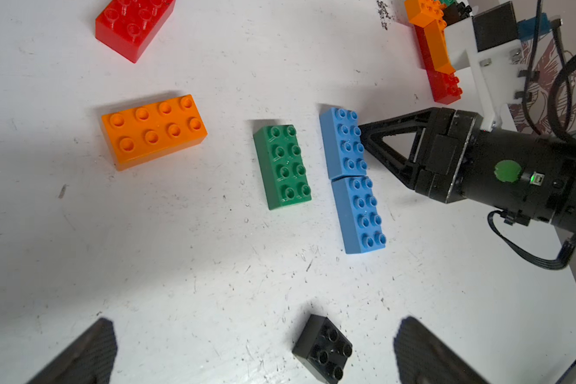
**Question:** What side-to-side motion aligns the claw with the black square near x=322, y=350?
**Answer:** 48 millimetres to the right

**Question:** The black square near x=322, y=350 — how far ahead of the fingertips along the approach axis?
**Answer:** 66 millimetres

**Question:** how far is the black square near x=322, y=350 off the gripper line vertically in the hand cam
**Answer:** 114 millimetres down

